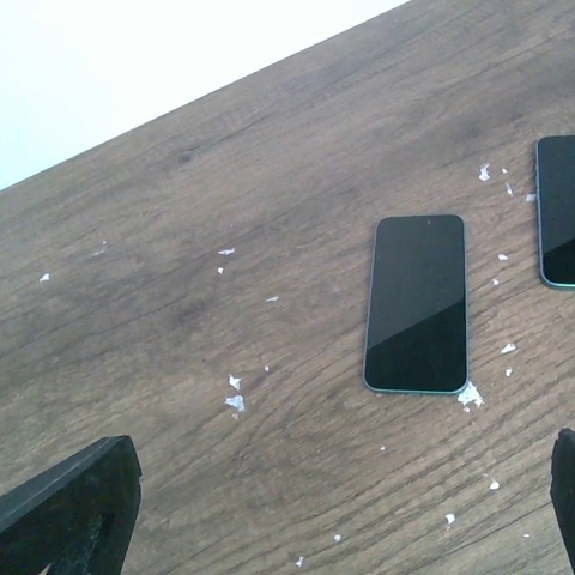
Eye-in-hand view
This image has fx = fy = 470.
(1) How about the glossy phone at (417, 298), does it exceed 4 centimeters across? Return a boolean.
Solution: true
